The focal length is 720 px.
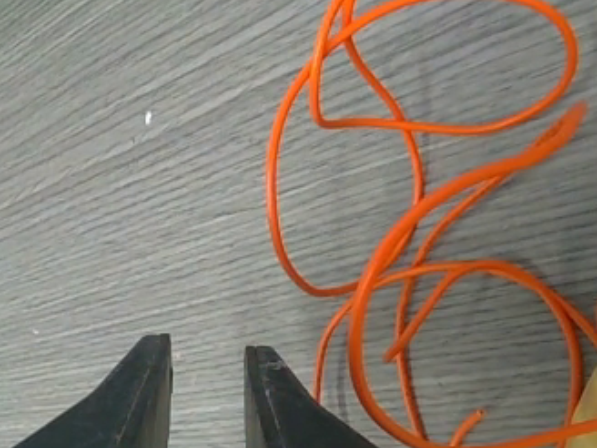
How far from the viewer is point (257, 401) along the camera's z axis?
0.343 ft

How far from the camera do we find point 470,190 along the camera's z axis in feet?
0.535

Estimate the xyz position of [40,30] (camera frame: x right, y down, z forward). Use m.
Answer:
(-0.091, -0.069, 0.248)

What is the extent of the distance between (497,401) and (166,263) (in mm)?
103

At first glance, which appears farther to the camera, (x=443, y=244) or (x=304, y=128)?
(x=304, y=128)

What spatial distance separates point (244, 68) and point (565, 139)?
0.285 ft

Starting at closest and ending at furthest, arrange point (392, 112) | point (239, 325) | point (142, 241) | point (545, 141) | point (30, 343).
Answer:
point (545, 141)
point (392, 112)
point (239, 325)
point (142, 241)
point (30, 343)

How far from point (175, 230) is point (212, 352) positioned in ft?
0.124

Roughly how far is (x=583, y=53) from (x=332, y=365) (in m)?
0.089

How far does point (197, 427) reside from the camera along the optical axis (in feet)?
0.672

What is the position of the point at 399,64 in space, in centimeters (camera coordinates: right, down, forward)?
(2.3, -3.7, 17.3)

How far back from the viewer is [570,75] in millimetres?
132

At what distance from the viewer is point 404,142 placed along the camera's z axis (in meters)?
0.172

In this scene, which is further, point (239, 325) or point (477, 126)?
point (239, 325)

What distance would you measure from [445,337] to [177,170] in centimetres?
9.3

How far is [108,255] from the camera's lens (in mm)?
227

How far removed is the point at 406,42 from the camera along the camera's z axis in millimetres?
173

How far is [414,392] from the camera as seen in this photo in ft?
0.554

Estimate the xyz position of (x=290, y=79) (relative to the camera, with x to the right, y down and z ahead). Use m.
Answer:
(-0.003, -0.037, 0.190)

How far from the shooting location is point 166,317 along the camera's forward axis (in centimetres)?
21.3

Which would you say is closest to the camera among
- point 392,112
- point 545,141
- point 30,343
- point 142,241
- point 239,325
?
point 545,141

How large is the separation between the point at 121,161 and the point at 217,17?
0.055m

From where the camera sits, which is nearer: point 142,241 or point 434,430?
point 434,430
